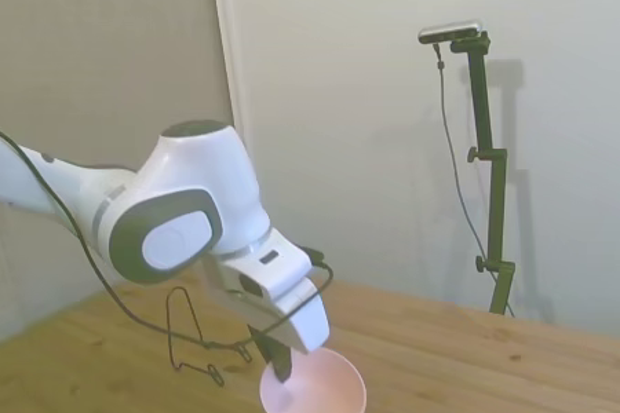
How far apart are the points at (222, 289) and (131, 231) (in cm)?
20.3
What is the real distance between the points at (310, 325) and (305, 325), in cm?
0.8
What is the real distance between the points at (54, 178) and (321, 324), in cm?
31.5
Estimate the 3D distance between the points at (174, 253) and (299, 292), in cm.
13.7
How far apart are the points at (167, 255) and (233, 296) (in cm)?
16.2
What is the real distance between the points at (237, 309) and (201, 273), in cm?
6.8
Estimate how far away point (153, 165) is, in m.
0.52
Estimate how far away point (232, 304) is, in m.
0.66
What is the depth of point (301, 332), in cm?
55.3
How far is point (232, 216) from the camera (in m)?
0.55
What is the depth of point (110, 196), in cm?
51.6
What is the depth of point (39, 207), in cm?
54.8
